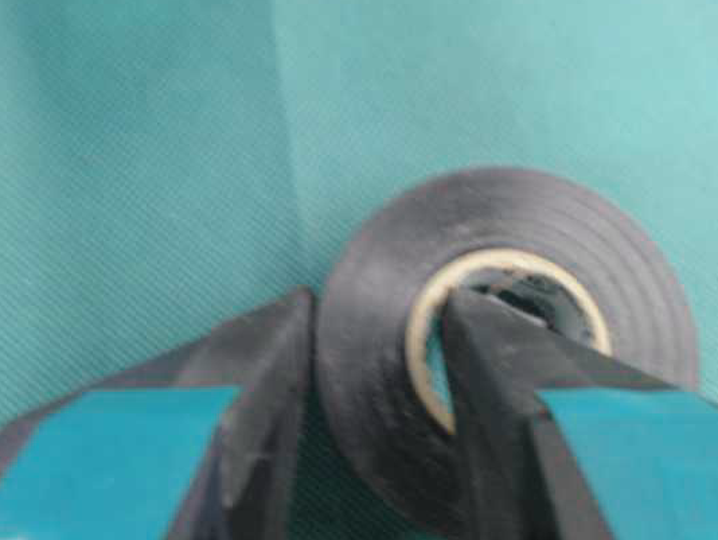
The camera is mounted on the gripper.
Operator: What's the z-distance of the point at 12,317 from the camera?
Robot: 16.0 centimetres
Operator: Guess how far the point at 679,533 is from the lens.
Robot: 7.3 centimetres
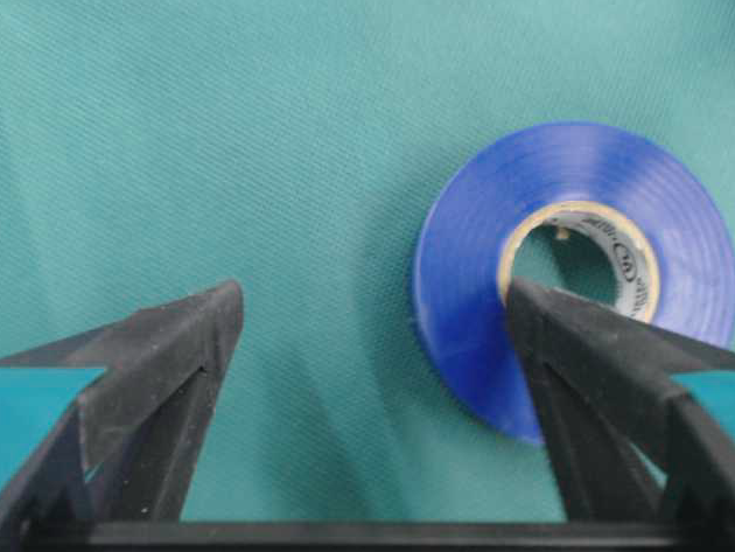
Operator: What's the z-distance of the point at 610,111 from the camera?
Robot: 19.5 centimetres
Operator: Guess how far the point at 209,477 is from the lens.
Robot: 17.5 centimetres
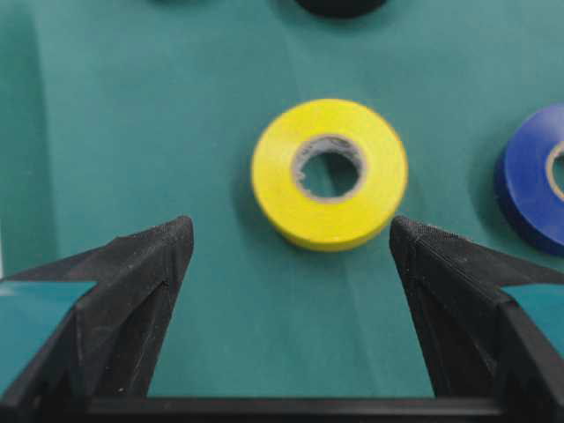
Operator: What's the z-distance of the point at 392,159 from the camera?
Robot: 26.9 centimetres
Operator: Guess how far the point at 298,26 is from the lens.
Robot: 31.9 centimetres
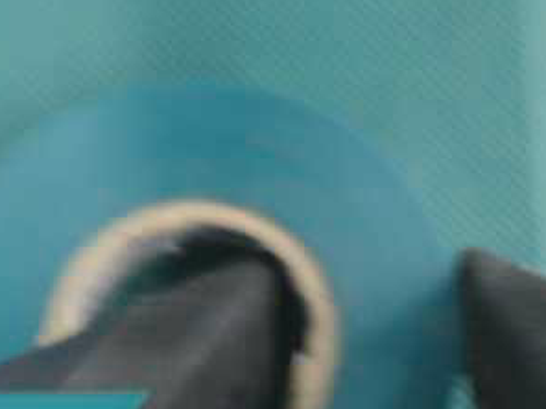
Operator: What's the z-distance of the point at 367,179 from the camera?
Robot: 14.9 centimetres
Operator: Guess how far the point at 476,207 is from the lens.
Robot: 16.7 centimetres
